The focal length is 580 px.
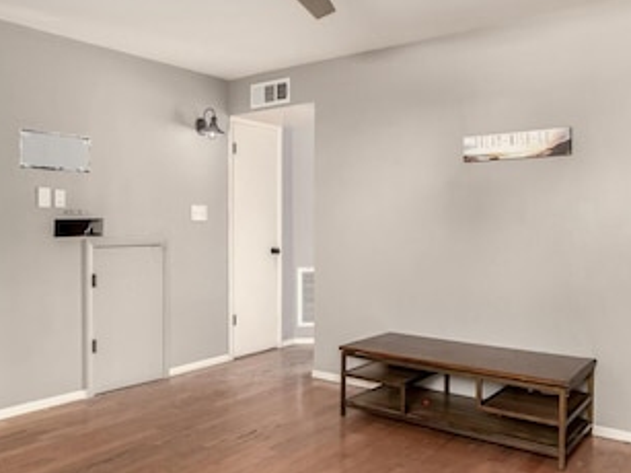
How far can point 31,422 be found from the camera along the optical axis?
3801 mm

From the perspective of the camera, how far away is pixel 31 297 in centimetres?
401

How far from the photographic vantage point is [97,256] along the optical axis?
14.5 feet

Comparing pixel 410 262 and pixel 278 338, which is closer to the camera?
pixel 410 262

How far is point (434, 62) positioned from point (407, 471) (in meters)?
2.87

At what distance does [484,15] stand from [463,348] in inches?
88.1

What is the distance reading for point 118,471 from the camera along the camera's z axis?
3109 mm

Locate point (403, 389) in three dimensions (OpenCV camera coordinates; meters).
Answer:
(0.56, 1.01, 3.95)

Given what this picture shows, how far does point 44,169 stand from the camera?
13.3 ft

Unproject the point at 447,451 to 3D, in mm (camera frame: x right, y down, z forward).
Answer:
(762, 1278, 3603)

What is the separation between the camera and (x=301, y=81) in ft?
16.8

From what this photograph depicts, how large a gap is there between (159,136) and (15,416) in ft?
8.09

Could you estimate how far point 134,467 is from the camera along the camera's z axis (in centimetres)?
317

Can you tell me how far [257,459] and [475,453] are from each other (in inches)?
50.9

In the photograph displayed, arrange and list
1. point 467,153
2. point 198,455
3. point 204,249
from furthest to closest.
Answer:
point 204,249 → point 467,153 → point 198,455

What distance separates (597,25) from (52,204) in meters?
3.86

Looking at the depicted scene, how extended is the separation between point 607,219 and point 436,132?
1292 mm

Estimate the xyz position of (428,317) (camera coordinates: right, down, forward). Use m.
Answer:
(0.83, 0.61, 4.53)

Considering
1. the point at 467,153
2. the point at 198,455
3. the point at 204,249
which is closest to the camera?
the point at 198,455

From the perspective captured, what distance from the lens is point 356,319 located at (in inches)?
193

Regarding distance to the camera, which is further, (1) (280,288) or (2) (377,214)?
(1) (280,288)

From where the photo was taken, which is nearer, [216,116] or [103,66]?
[103,66]

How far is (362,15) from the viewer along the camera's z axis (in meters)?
3.82
